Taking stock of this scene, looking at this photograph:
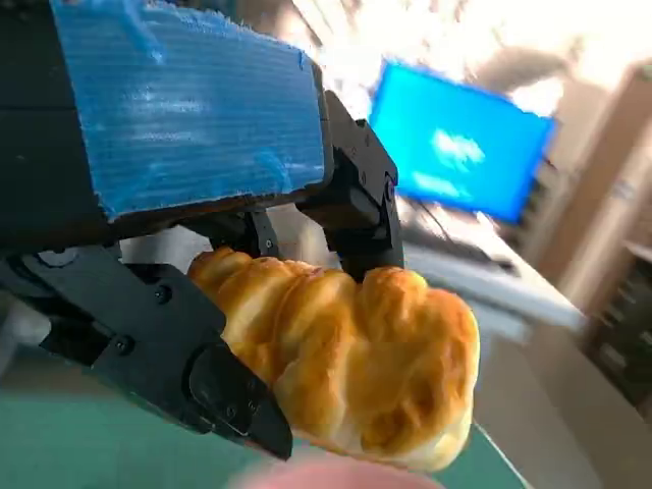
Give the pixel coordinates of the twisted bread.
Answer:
(347, 356)

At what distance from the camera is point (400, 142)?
1056 millimetres

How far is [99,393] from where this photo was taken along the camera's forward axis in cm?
37.0

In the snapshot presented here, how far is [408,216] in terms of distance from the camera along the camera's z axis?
3.818ft

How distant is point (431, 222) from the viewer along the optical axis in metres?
1.198

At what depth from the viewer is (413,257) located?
962 millimetres

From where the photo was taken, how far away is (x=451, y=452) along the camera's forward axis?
109 mm
